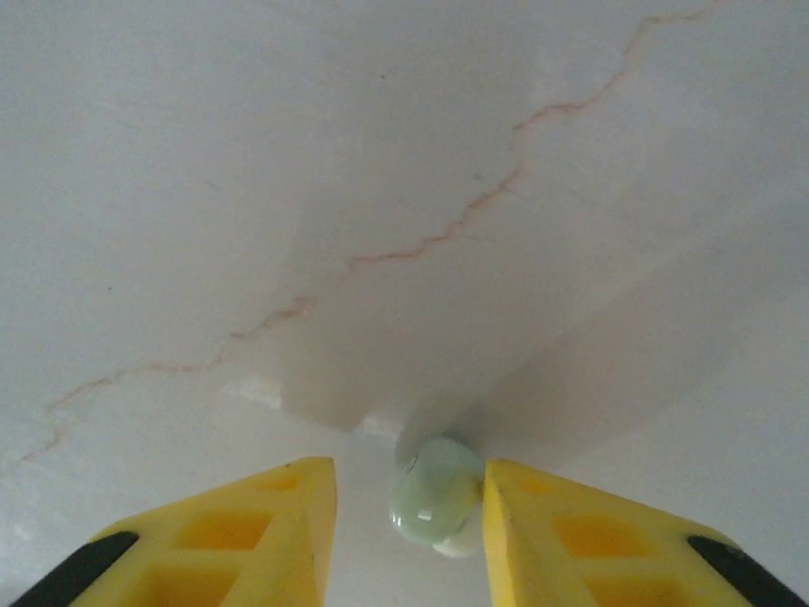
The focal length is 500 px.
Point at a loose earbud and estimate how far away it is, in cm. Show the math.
Pixel: (436, 500)
Edge pixels: (425, 544), (464, 445)
Size in the image = √((464 - 425)² + (544 - 445)²) = 106 px
Physical size ≈ 2.0 cm
Distance from the camera = focal length × physical size / size in the image = 500 × 2.0 / 106 = 9.4 cm
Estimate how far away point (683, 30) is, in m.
0.071
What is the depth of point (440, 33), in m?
0.073
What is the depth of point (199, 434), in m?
0.105
